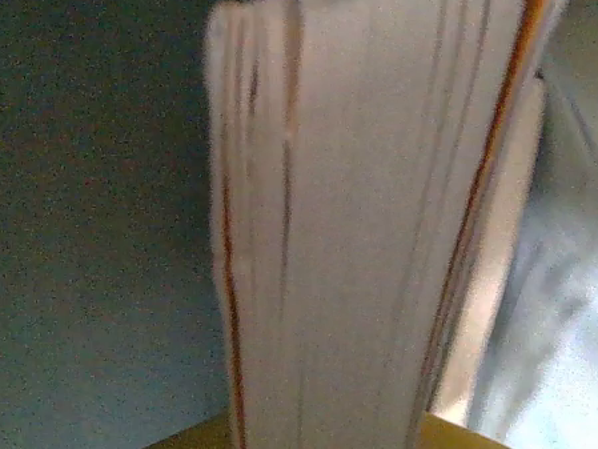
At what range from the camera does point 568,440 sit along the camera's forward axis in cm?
21.7

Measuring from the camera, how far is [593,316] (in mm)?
202

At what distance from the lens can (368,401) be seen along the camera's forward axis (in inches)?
2.18

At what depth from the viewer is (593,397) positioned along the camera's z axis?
0.21m

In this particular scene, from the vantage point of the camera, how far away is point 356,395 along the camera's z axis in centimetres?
5.5
